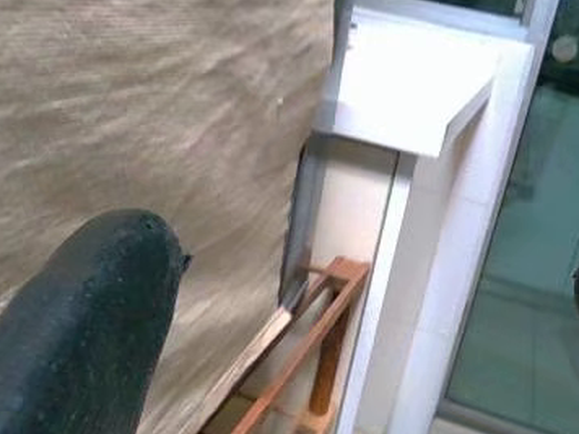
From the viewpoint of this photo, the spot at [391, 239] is 65.3 centimeters away.
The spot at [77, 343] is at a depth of 6.8 centimeters.
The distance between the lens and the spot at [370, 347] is 69.4 centimeters.
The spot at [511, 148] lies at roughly 106.3 centimeters from the camera.
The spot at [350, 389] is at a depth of 70.9 centimeters.
